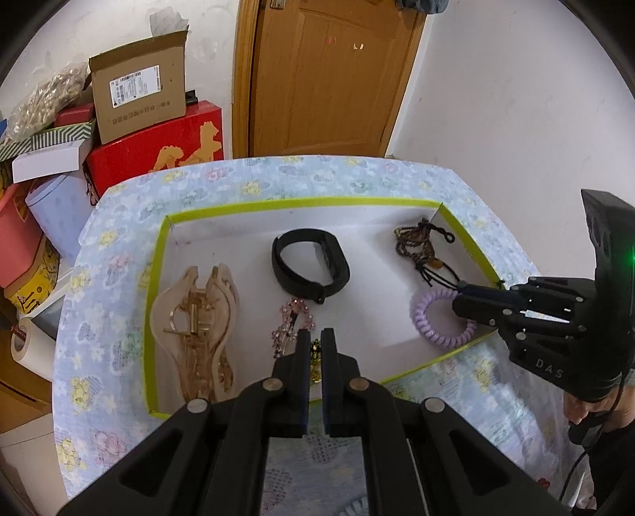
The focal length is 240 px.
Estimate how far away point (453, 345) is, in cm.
16.6
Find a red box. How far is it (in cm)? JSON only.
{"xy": [190, 138], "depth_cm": 53.3}
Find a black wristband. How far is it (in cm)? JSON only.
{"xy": [301, 287], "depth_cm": 16.7}
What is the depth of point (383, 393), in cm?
7.0
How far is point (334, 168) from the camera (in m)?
0.308
